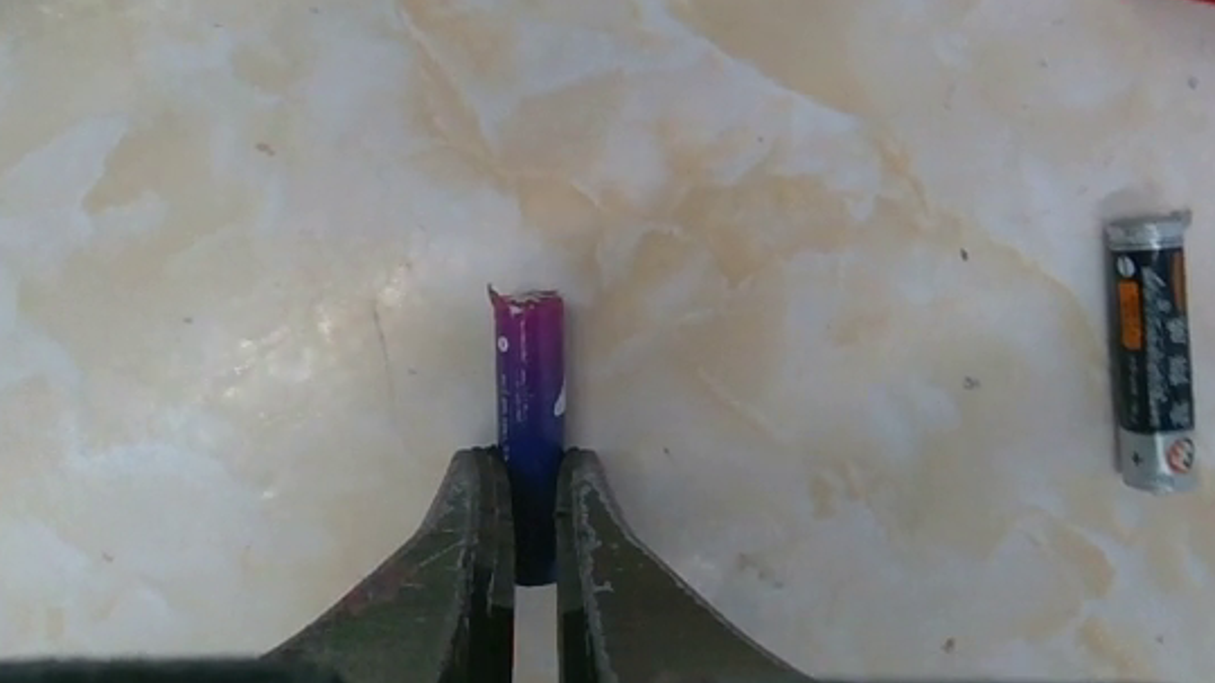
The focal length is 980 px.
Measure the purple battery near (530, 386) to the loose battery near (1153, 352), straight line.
9.4 cm.

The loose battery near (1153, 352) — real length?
4.2 cm.

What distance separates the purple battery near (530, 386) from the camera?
14.3 cm.

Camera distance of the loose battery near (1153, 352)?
14.6 cm.

